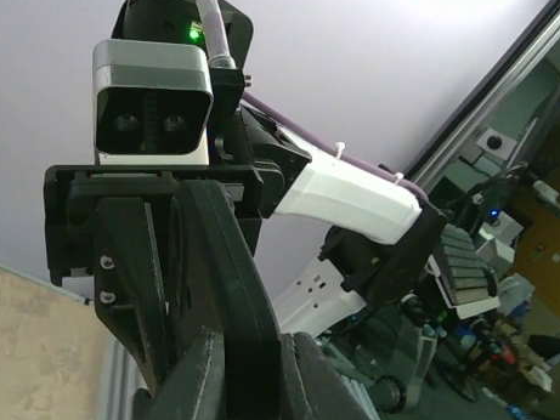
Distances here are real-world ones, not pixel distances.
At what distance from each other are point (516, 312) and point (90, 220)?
3.891m

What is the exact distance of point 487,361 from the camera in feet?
12.081

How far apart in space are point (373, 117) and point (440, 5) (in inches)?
7.56

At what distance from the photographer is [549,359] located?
4105 millimetres

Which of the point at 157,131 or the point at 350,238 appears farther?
the point at 350,238

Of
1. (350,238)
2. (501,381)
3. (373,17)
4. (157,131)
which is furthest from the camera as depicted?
(501,381)

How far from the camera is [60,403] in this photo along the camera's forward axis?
56.5cm

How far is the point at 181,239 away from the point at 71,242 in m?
0.106

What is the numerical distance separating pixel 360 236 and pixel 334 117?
312 millimetres

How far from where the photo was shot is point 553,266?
16.484 feet

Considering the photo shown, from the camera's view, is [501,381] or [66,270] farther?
[501,381]

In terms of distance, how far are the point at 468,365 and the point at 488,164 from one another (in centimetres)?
328.4

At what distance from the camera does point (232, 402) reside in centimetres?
9.1

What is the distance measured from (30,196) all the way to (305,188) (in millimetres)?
532

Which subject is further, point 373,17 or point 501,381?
point 501,381

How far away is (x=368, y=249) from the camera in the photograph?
0.502m

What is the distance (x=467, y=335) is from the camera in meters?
3.771

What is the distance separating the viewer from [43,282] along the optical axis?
710 millimetres

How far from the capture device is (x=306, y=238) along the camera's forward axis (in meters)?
0.878

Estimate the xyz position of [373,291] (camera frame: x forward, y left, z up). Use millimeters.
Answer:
(497, -95, -83)

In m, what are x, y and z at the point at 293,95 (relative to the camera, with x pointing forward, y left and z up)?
(0.732, -0.020, 0.178)

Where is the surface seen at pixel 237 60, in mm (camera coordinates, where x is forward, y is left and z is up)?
(282, 26, 90)

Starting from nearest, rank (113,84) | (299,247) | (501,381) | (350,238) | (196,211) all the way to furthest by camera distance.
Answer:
(196,211)
(113,84)
(350,238)
(299,247)
(501,381)
